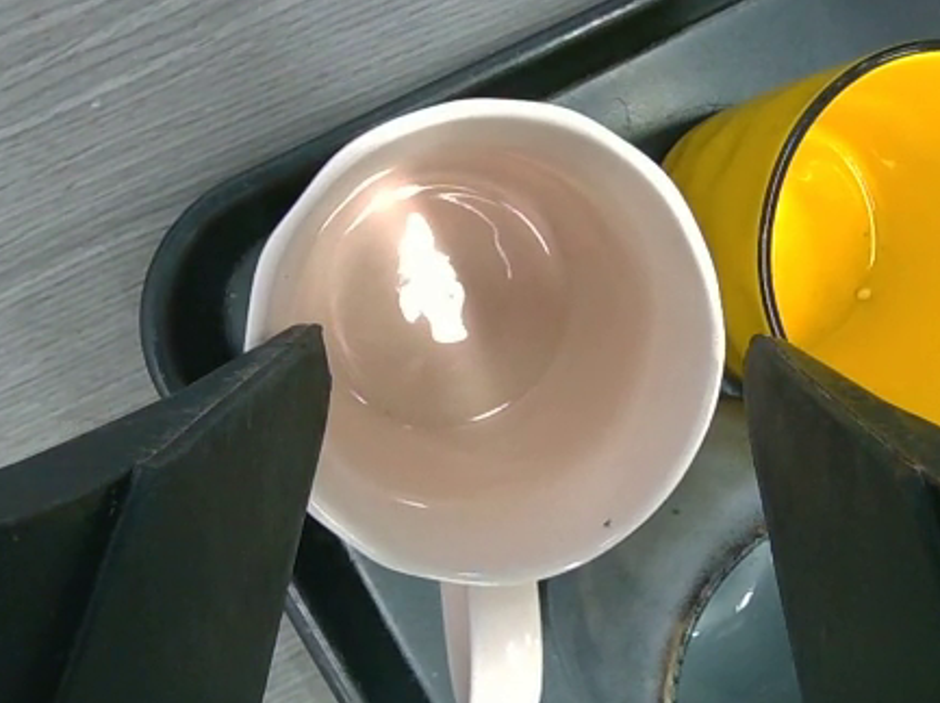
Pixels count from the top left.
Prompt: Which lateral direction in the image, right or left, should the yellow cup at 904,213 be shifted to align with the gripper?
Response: left

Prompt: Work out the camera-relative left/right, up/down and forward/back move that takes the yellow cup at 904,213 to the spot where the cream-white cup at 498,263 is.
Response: left 11.7 cm, down 1.4 cm and back 3.0 cm

